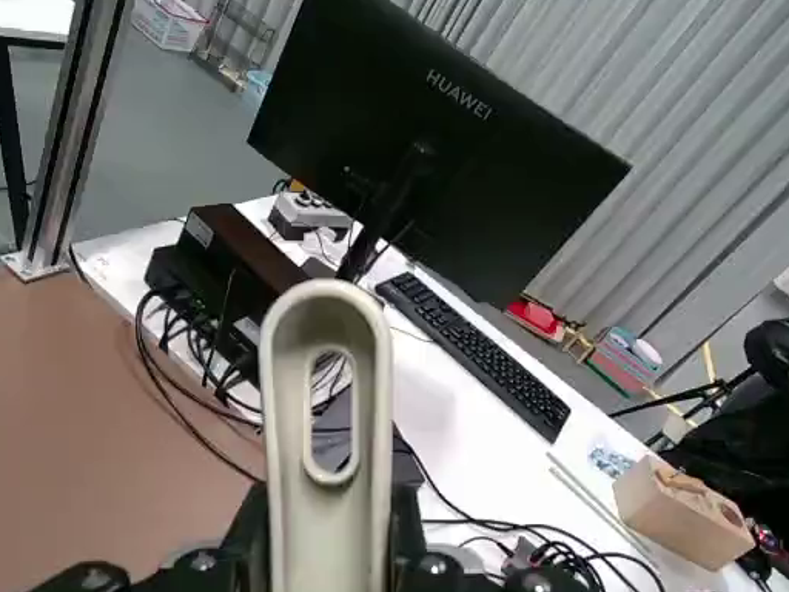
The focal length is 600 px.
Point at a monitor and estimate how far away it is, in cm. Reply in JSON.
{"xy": [427, 130], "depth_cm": 89.2}
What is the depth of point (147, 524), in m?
0.589
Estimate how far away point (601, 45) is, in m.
3.107
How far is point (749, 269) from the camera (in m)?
3.303
